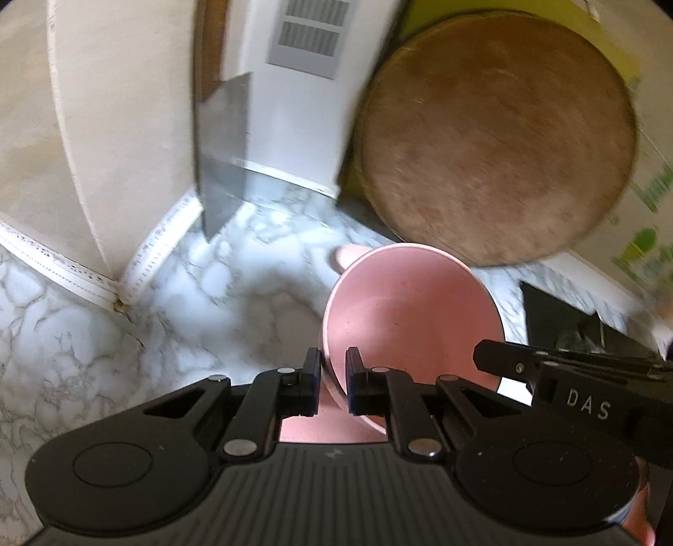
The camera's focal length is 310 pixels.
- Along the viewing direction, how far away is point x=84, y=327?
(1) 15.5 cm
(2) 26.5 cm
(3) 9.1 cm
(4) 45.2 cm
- 2
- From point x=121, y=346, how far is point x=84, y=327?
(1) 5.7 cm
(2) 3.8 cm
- 1
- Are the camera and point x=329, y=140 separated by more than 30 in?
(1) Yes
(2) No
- 2
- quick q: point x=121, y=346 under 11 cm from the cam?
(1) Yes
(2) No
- 2
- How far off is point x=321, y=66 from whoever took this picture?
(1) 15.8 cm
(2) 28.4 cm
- 2
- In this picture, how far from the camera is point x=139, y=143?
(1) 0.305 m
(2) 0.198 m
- 2
